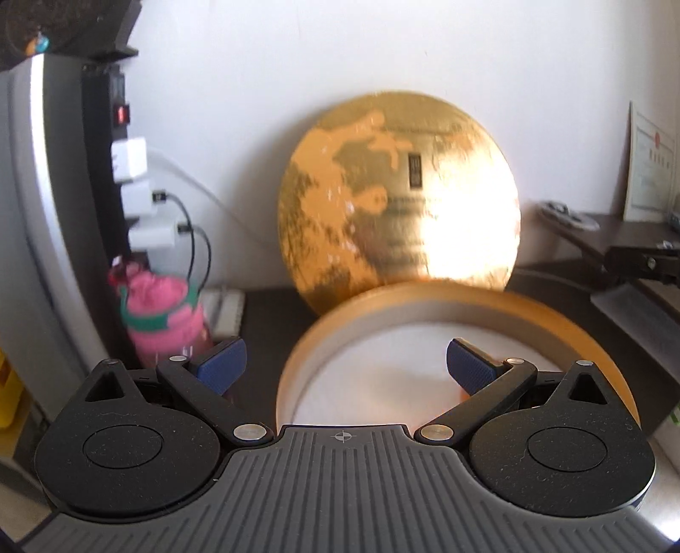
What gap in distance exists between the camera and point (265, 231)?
1.566 feet

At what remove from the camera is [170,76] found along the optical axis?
1.082 ft

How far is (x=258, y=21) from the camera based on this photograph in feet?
1.06

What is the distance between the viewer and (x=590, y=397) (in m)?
0.07

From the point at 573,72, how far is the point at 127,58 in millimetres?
786

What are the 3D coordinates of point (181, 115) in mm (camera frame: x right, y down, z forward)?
(-233, -214, 363)

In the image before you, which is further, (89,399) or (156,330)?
(156,330)

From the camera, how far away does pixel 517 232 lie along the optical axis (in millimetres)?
439

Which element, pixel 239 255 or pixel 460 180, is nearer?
pixel 460 180

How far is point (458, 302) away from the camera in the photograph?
0.41 meters

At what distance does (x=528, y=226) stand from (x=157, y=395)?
26.69 inches

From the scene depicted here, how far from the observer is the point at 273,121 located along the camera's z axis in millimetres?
402

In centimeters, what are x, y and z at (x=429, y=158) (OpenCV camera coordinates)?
(10.9, -14.7, 39.9)

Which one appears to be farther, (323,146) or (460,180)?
(460,180)

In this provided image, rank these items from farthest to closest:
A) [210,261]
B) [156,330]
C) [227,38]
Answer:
[210,261]
[227,38]
[156,330]

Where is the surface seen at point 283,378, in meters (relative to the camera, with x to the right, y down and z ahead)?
(-0.054, 0.093, 0.251)

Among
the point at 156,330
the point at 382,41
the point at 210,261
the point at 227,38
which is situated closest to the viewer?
the point at 156,330

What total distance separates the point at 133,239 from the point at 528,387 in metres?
0.41

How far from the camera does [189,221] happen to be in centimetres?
44.1

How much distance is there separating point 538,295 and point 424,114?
0.39 m

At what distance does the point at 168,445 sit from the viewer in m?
0.05

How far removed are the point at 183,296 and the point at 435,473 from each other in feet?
0.73

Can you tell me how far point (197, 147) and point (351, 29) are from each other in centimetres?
27.7
